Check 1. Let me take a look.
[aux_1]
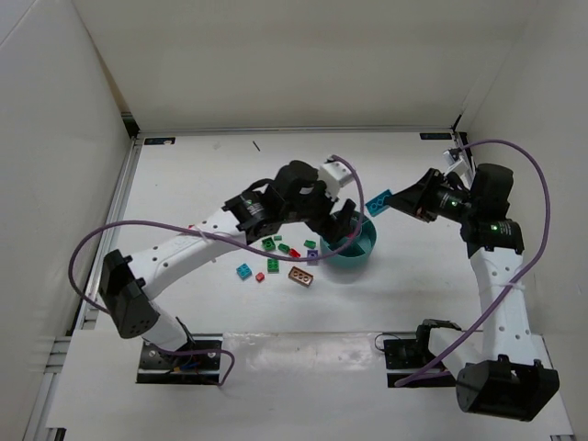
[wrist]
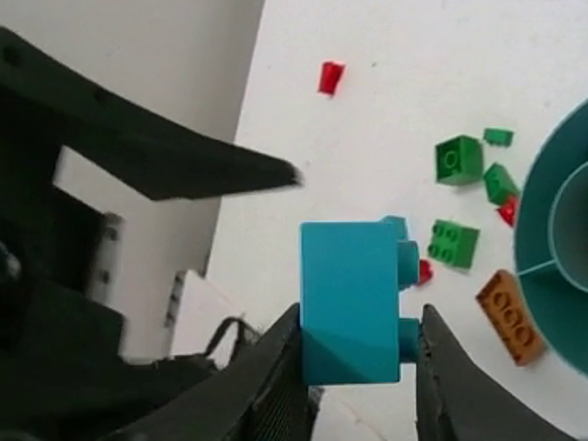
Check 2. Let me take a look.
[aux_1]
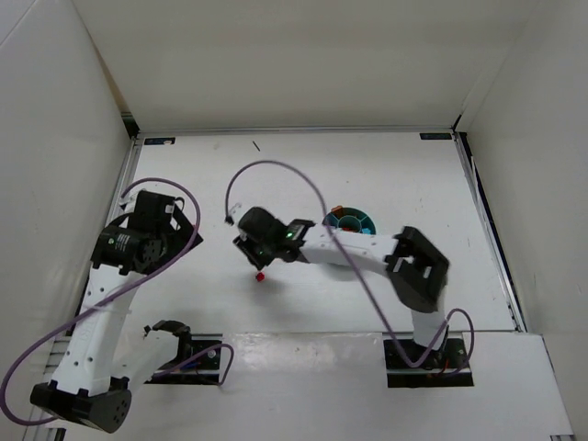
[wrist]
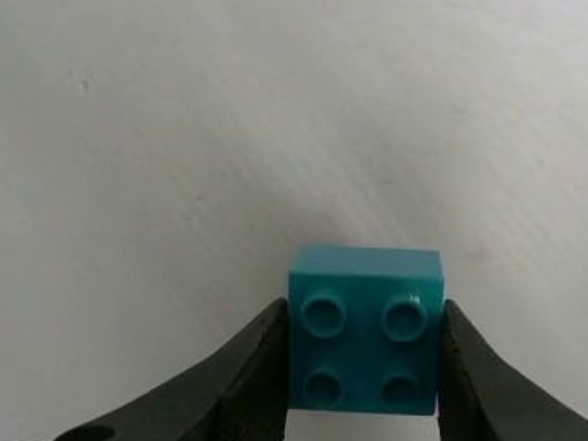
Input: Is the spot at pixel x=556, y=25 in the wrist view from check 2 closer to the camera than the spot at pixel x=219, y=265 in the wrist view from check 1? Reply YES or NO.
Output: YES
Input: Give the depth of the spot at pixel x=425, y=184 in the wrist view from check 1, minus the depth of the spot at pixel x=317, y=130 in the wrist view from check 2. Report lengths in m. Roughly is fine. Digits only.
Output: 0.34
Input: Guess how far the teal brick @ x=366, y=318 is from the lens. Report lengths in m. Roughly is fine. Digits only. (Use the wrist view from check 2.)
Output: 0.13
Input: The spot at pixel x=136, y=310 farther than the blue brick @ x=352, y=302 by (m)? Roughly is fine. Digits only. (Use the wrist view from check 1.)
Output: 0.88
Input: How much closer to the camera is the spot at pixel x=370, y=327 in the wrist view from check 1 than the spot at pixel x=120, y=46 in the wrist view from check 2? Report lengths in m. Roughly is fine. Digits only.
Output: 0.10
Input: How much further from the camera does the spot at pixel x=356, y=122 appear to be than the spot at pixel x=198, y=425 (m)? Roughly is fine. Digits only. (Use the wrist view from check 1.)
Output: 0.58
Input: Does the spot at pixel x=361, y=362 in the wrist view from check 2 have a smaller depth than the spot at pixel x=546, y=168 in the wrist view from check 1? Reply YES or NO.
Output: YES
